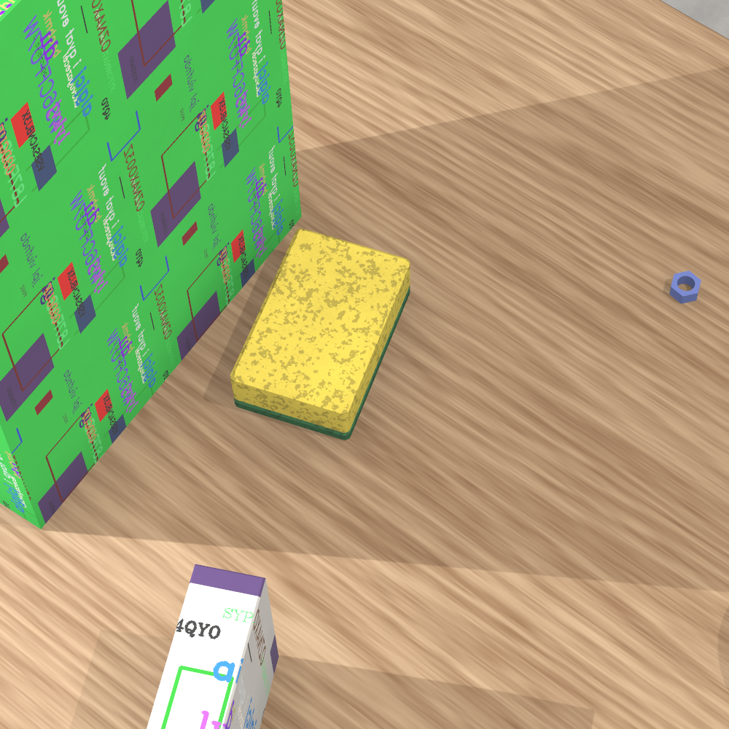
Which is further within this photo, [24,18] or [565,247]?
[565,247]

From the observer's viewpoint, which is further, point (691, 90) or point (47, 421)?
point (691, 90)

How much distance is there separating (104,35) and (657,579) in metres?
0.336

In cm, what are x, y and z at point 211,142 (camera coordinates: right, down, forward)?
(-6.4, -9.3, 80.8)

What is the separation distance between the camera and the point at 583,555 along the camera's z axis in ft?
2.759

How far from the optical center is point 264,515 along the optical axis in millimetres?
854

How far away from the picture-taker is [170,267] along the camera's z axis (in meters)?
0.834

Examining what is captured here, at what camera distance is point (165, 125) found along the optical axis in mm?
764

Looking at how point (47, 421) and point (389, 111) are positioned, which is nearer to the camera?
point (47, 421)

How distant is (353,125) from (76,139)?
27.4 cm

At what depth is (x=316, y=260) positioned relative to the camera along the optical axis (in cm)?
88.9

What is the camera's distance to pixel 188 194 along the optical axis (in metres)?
0.813

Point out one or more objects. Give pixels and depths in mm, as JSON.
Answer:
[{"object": "nut", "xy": [686, 280], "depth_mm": 907}]

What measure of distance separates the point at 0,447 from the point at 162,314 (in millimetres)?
101

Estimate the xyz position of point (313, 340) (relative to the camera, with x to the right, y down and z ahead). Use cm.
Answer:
(-2.3, -1.1, 86.7)

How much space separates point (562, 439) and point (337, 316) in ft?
0.378

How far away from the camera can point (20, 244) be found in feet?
2.336

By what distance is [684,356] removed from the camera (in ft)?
2.921
